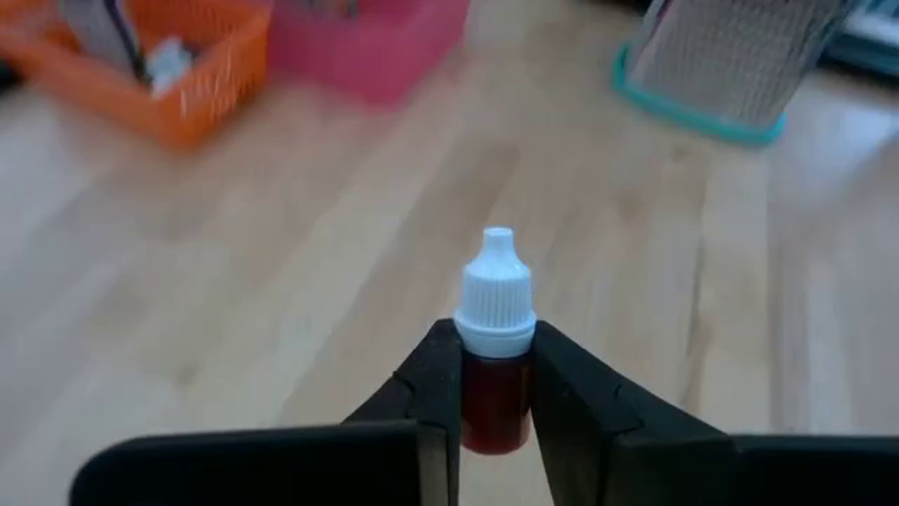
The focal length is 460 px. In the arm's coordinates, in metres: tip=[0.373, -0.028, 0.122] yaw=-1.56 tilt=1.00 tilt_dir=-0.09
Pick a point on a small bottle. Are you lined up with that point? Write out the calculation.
Small bottle: pixel (495, 318)
Going straight down, the gripper lands at: (495, 336)
Error right in the picture ≈ -0.005 m
Error up in the picture ≈ -0.005 m, ignoring height (the point only appears above the landing spot because of the viewpoint)
Picture right, in the arm's axes = (cos(yaw), sin(yaw)) = (cos(-1.56), sin(-1.56)) = (0.011, -1.000)
Picture up, in the arm's axes = (-sin(yaw), cos(yaw)) = (1.000, 0.011)
Move = error right * picture right + error up * picture up = -0.005 * (0.011, -1.000) + (-0.005) * (1.000, 0.011) = (-0.005, 0.005) m
Goal = tip + move = (0.373, -0.028) + (-0.005, 0.005) = (0.368, -0.023) m
Length of the move = sqrt((-0.005)^2 + 0.005^2) = 0.007 m
Lined up (within 0.02 m)? 0.007 < 0.02, so yes
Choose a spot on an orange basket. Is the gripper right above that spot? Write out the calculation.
Orange basket: pixel (219, 27)
Going straight down, the gripper lands at: (495, 336)
Error right in the picture ≈ -0.172 m
Error up in the picture ≈ 0.288 m
Picture right, in the arm's axes = (cos(yaw), sin(yaw)) = (cos(-1.56), sin(-1.56)) = (0.011, -1.000)
Picture up, in the arm's axes = (-sin(yaw), cos(yaw)) = (1.000, 0.011)
Move = error right * picture right + error up * picture up = -0.172 * (0.011, -1.000) + 0.288 * (1.000, 0.011) = (0.286, 0.175) m
Goal = tip + move = (0.373, -0.028) + (0.286, 0.175) = (0.659, 0.147) m
Length of the move = sqrt(0.286^2 + 0.175^2) = 0.335 m
Lined up (within 0.02 m)? 0.335 >= 0.02, so no
